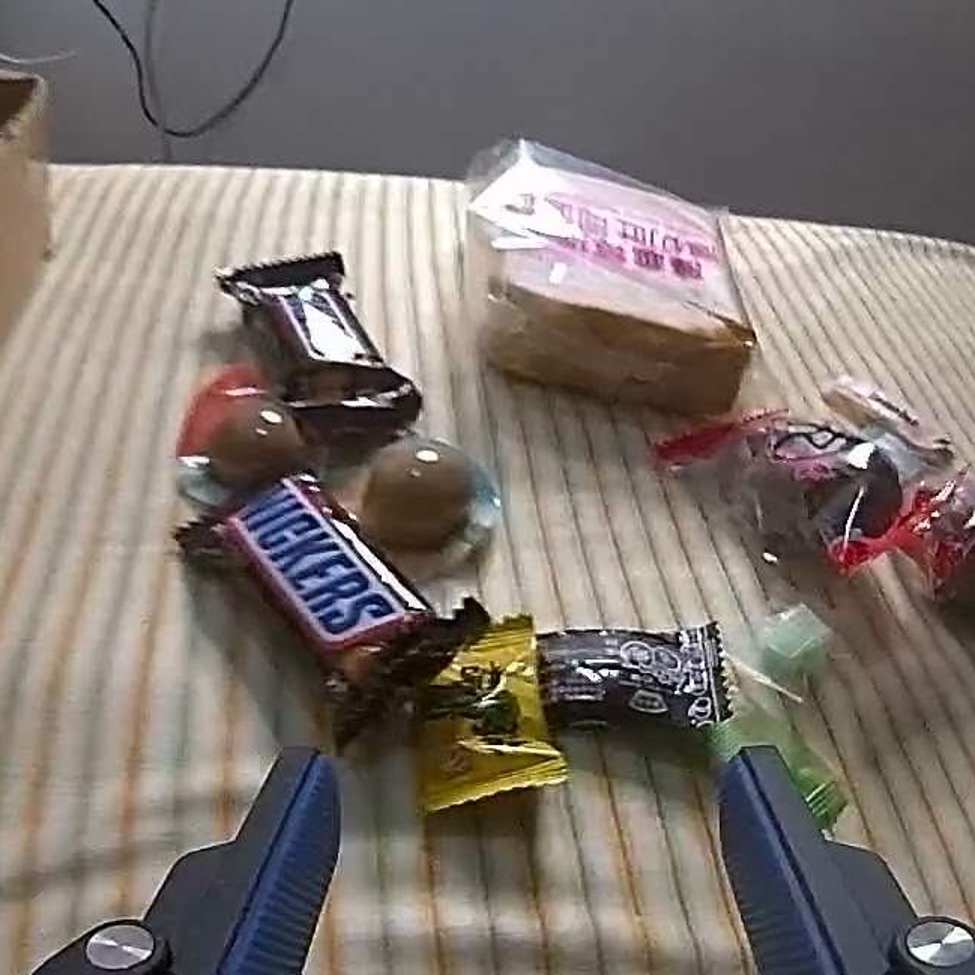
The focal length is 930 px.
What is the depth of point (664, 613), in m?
0.226
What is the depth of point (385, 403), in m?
0.246
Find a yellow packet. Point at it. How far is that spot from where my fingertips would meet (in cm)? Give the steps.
Where the fingertips would meet: at (528, 773), depth ~ 13.1 cm
Yellow packet: at (485, 741), depth ~ 17.5 cm
Forward = object depth - fingertip depth = 17.5 - 13.1 = 4.4 cm
Right of the fingertips ~ -0.8 cm
Down from the fingertips ~ 0.5 cm
Total distance = sqrt(forward**2 + right**2 + down**2) = sqrt(4.4**2 + (-0.8)**2 + 0.5**2) = 4.5 cm
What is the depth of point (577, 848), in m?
0.172
